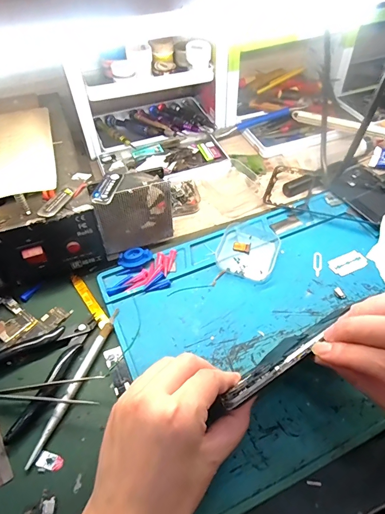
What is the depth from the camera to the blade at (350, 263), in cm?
38.7
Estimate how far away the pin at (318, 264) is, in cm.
38.7
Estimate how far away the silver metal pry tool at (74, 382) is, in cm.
30.4
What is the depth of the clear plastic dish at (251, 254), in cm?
39.9
